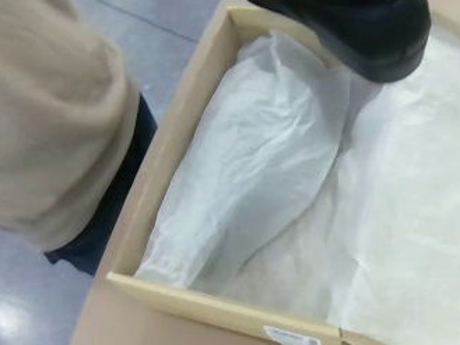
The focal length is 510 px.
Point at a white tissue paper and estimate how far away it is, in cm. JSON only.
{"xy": [260, 154], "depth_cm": 47.7}
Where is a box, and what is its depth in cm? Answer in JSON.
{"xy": [232, 28], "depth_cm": 55.7}
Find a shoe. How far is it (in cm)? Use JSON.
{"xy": [369, 16], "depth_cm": 31.2}
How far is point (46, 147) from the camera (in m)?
0.60
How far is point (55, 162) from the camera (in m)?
0.63
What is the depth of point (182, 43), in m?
1.92
